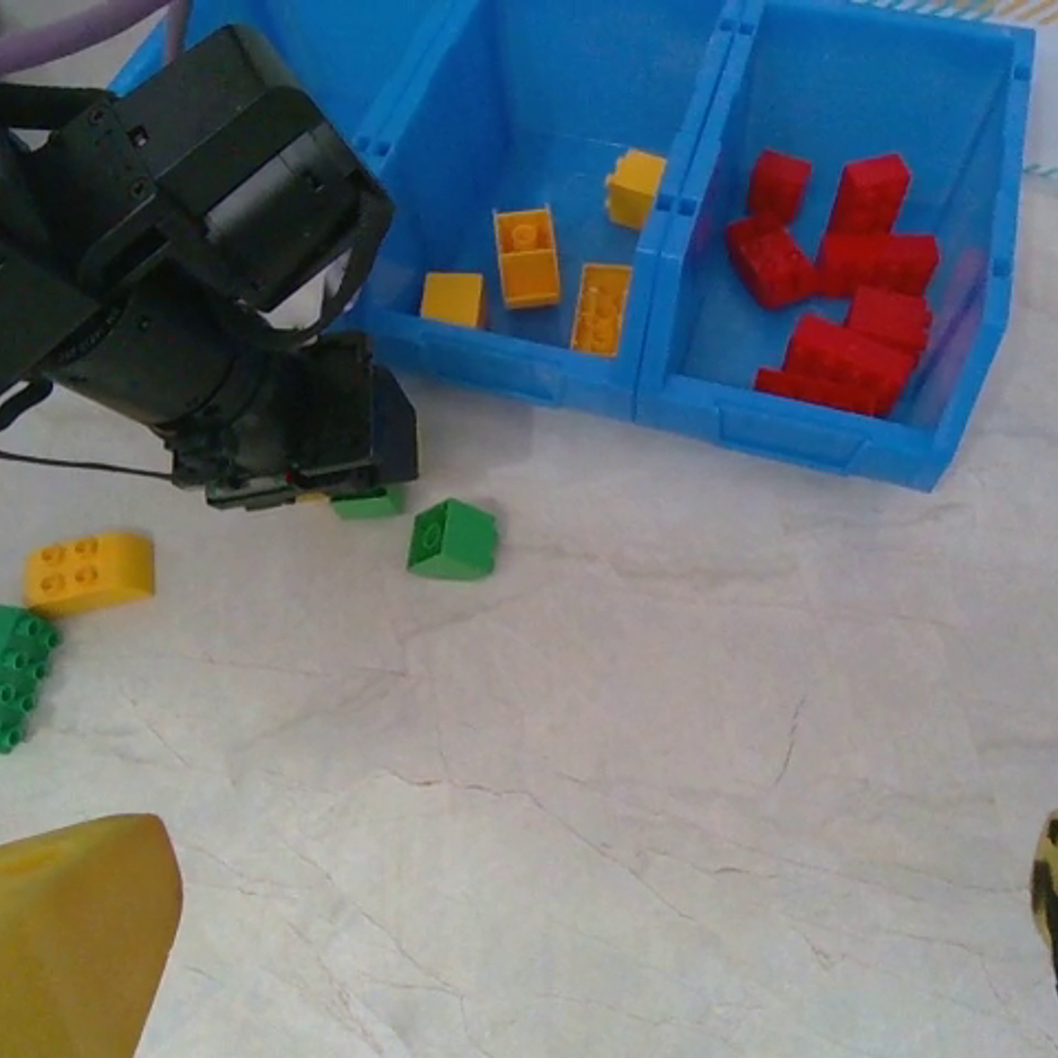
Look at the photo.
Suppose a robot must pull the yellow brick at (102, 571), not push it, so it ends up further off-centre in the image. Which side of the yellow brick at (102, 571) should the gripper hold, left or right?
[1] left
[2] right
1
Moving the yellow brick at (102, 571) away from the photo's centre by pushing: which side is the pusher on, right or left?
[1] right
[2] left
1
